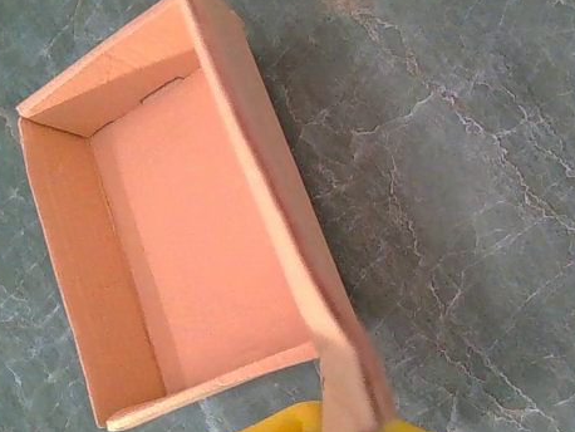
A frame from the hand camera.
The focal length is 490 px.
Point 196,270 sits 234 mm from the camera.
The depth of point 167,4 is 202 mm.
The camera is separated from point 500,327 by 195 mm.
